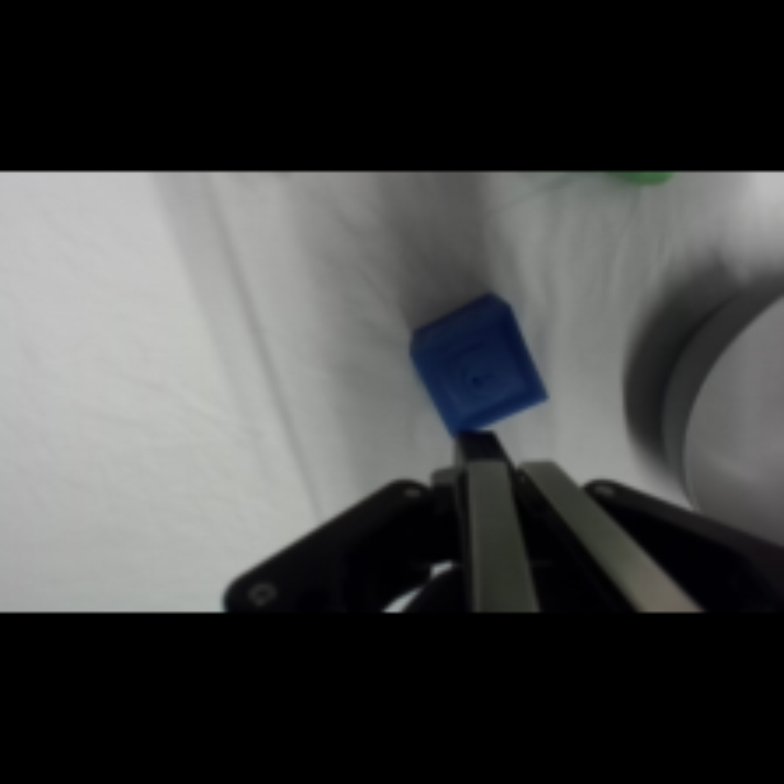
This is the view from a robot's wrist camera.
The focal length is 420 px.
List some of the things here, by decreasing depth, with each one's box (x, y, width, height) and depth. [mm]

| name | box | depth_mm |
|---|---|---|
| white round container | [665, 287, 119, 259] | 264 |
| blue cube | [410, 294, 136, 140] | 219 |

